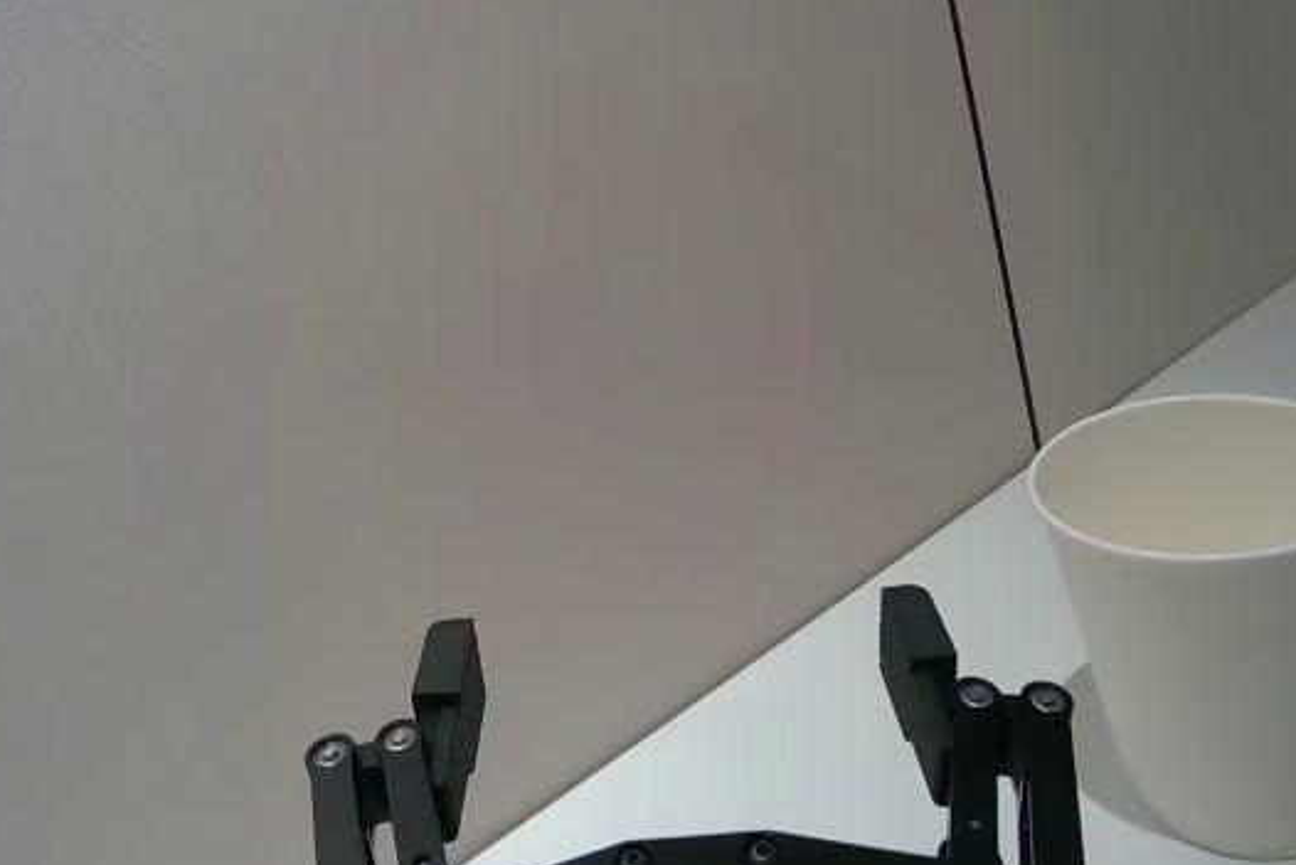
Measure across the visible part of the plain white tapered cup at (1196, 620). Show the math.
True span ≈ 13.3 cm
Edges: (1177, 833), (1218, 396)
Span in the image = √((1218 − 1177)² + (833 − 396)²) = 439 px
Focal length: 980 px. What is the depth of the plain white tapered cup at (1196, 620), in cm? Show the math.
Distance = focal length × true span / span in the image = 980 × 13.3 / 439 = 29.7 cm
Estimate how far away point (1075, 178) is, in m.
0.515
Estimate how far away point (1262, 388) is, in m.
0.522
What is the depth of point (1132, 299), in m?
0.549
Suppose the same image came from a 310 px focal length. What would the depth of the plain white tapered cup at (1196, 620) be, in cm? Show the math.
Distance = focal length × true span / span in the image = 310 × 13.3 / 439 = 9.4 cm
